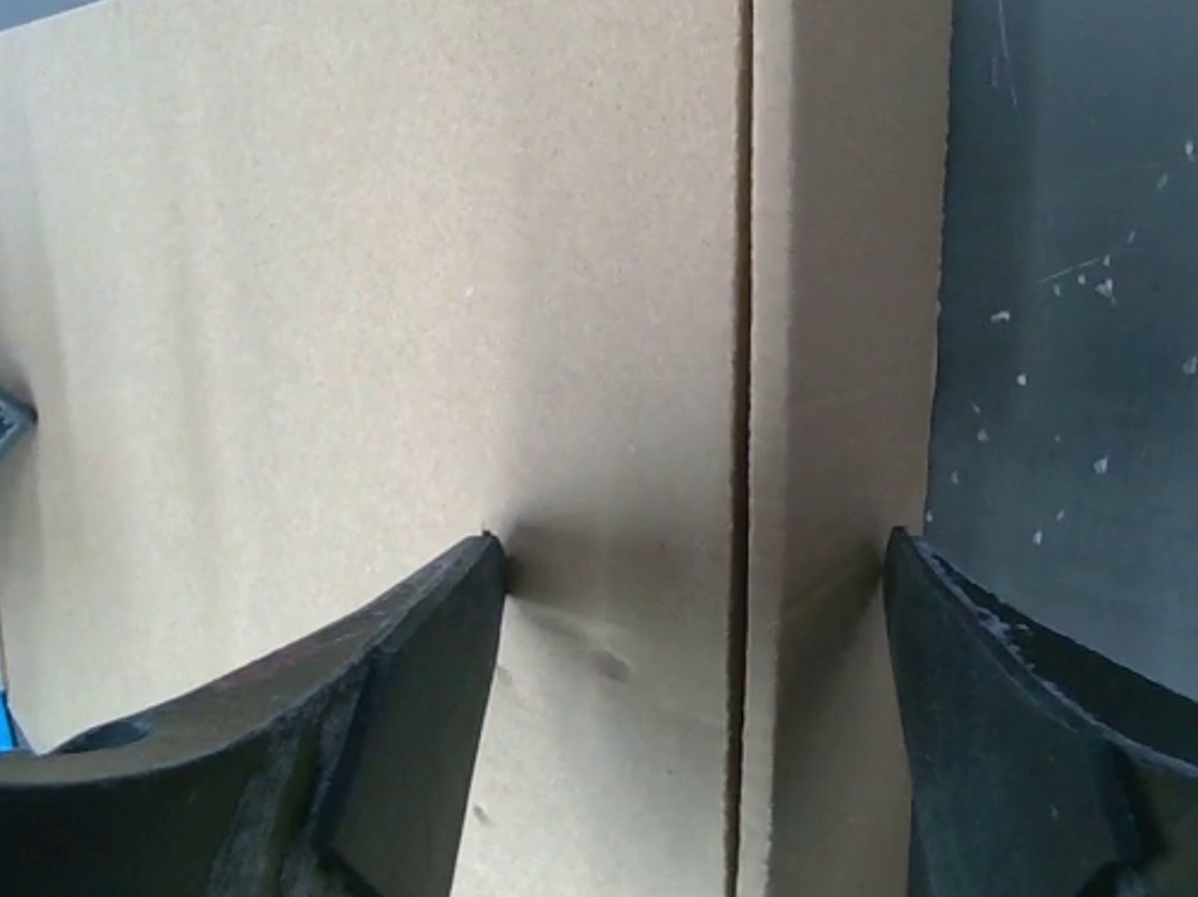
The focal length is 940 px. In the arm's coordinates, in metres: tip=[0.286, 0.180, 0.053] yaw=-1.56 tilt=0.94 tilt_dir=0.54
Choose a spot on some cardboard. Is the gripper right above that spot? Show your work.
Cardboard: pixel (505, 204)
Going straight down, the gripper lands at: (696, 556)
Gap right in the picture ~ -0.015 m
Gap up in the picture ~ 0.053 m
Picture right, in the arm's axes = (cos(yaw), sin(yaw)) = (cos(-1.56), sin(-1.56)) = (0.011, -1.000)
Picture up, in the arm's axes = (-sin(yaw), cos(yaw)) = (1.000, 0.011)
Move = gap right * picture right + gap up * picture up = -0.015 * (0.011, -1.000) + 0.053 * (1.000, 0.011) = (0.053, 0.016) m
New position = tip + move = (0.286, 0.180) + (0.053, 0.016) = (0.339, 0.196) m
Length of the move = sqrt(0.053**2 + 0.016**2) = 0.055 m
Lined up (within 0.02 m)? 0.055 >= 0.02, so no
